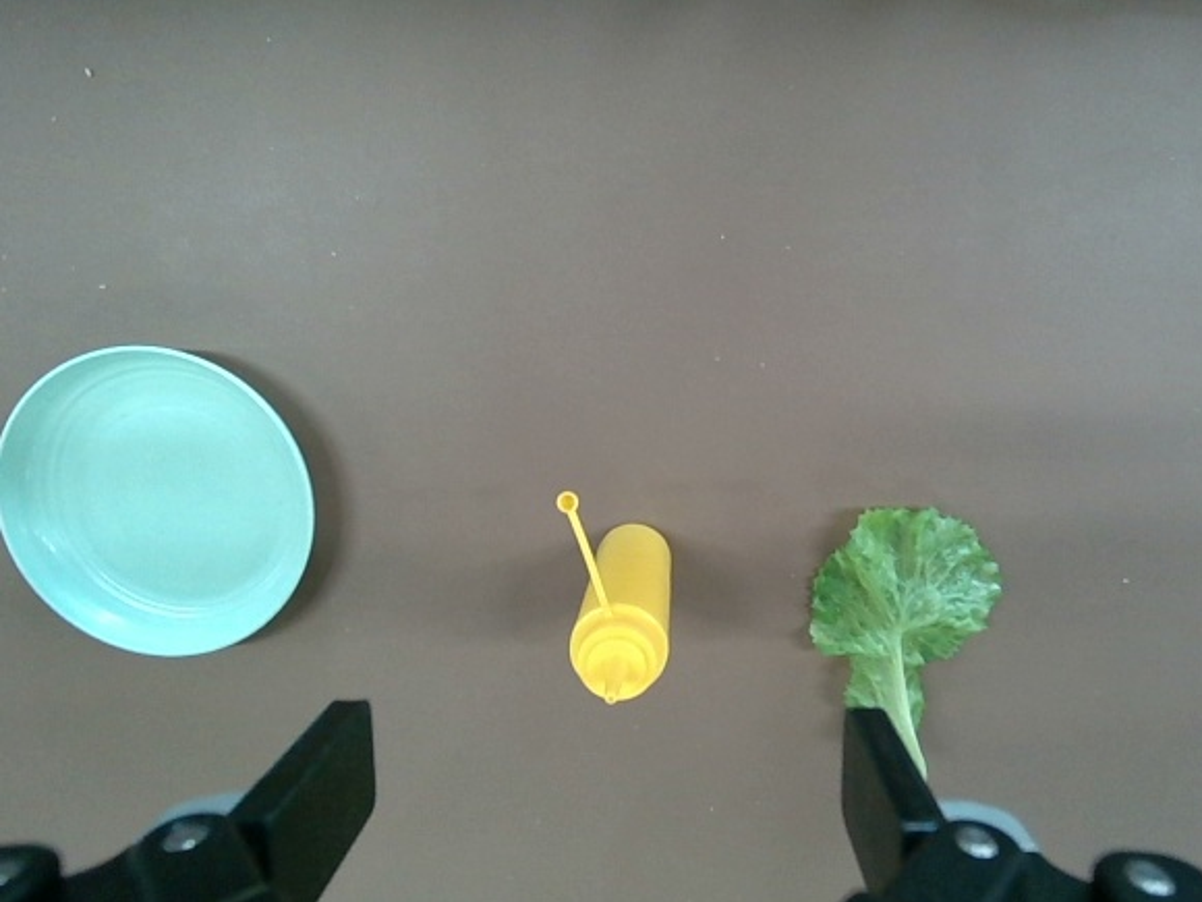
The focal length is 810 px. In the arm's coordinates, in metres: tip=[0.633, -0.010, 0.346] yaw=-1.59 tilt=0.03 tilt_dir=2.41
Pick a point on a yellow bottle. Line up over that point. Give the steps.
Yellow bottle: at (618, 637)
Going straight down, the gripper lands at: (658, 449)
Error right in the image ≈ -0.016 m
Error up in the image ≈ -0.064 m
Image right, in the arm's axes = (cos(yaw), sin(yaw)) = (cos(-1.59), sin(-1.59)) = (-0.019, -1.000)
Image up, in the arm's axes = (-sin(yaw), cos(yaw)) = (1.000, -0.019)
Move = error right * image right + error up * image up = -0.016 * (-0.019, -1.000) + (-0.064) * (1.000, -0.019) = (-0.064, 0.017) m
New position = tip + move = (0.633, -0.010) + (-0.064, 0.017) = (0.569, 0.007) m
Length of the move = sqrt((-0.064)^2 + 0.017^2) = 0.066 m
Lined up before the move (within 0.02 m)? 0.066 >= 0.02, so no
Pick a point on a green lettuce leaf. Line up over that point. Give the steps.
Green lettuce leaf: at (900, 596)
Going straight down, the gripper lands at: (658, 449)
Error right in the image ≈ 0.151 m
Error up in the image ≈ -0.092 m
Image right, in the arm's axes = (cos(yaw), sin(yaw)) = (cos(-1.59), sin(-1.59)) = (-0.019, -1.000)
Image up, in the arm's axes = (-sin(yaw), cos(yaw)) = (1.000, -0.019)
Move = error right * image right + error up * image up = 0.151 * (-0.019, -1.000) + (-0.092) * (1.000, -0.019) = (-0.095, -0.149) m
New position = tip + move = (0.633, -0.010) + (-0.095, -0.149) = (0.538, -0.159) m
Length of the move = sqrt((-0.095)^2 + (-0.149)^2) = 0.177 m
Lined up before the move (within 0.02 m)? 0.177 >= 0.02, so no
